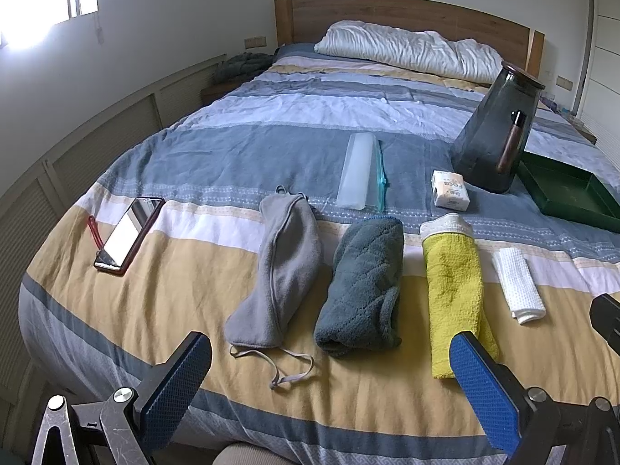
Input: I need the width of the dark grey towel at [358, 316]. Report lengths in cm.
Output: 7.0 centimeters
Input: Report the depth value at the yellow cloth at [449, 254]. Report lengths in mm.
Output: 300 millimeters
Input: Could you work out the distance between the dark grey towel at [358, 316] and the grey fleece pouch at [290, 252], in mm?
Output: 117 millimeters
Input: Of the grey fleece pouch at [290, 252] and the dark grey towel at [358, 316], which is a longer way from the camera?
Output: the grey fleece pouch
